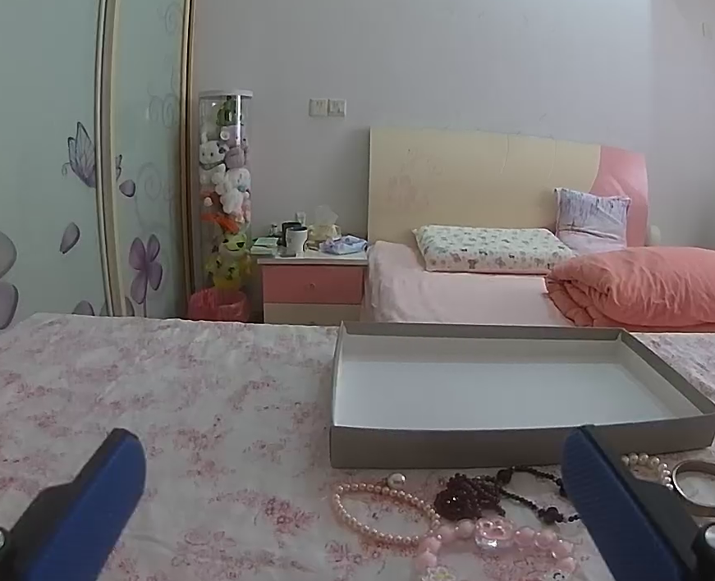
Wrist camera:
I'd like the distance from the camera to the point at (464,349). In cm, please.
52 centimetres.
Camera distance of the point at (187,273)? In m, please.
2.37 metres.
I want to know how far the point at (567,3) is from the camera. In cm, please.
212 centimetres.
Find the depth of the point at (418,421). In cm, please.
39 centimetres.
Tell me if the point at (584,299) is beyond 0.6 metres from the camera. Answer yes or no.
Yes.
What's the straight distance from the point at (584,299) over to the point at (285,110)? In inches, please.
62 inches.
